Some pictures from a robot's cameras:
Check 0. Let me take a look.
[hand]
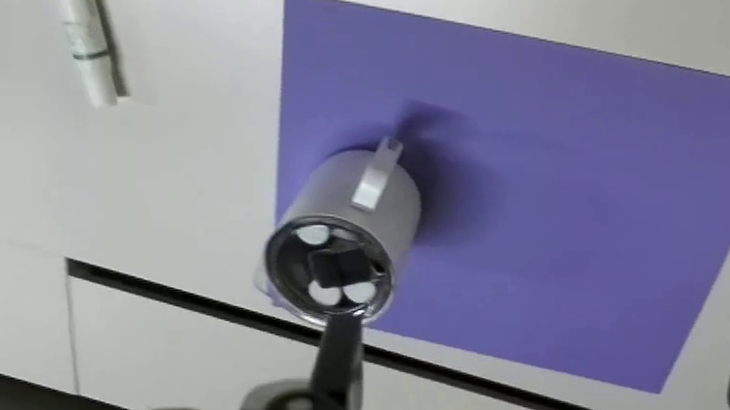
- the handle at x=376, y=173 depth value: 42.4cm.
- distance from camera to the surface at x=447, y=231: 52.2cm.
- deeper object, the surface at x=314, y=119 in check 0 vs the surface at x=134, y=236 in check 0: The surface at x=134, y=236 in check 0.
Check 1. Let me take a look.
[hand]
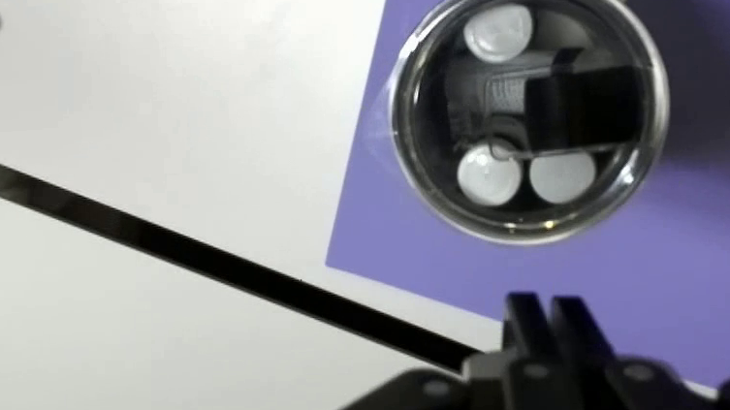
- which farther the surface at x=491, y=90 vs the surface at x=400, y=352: The surface at x=400, y=352.
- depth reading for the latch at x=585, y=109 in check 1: 21.8cm.
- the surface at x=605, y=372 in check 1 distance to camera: 12.3cm.
